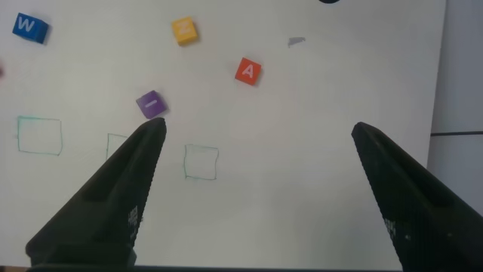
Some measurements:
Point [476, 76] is 48 millimeters above the table.
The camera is 367 millimeters above the table.
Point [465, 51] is 31 millimeters above the table.
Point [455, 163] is 25 millimeters above the table.
